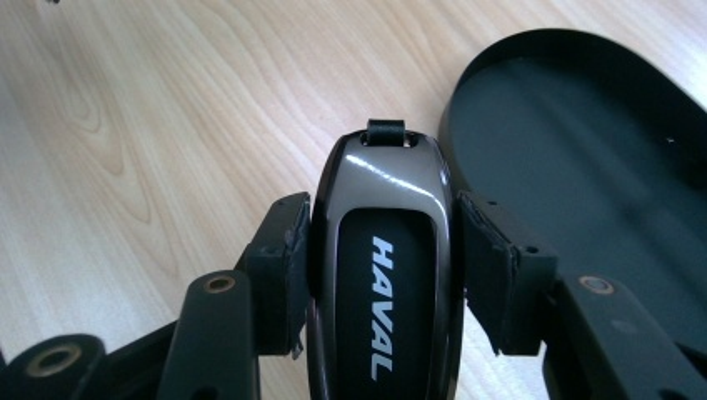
Depth of the black oval tray at pixel [584, 142] from the viewer? Answer: 24.8 cm.
Where along the depth axis is the dark glossy car key fob at pixel [384, 217], counting from the camera? Answer: 8.7 cm.
The surface at [235, 147] and the surface at [497, 325]: which is further from the camera? Answer: The surface at [235, 147].
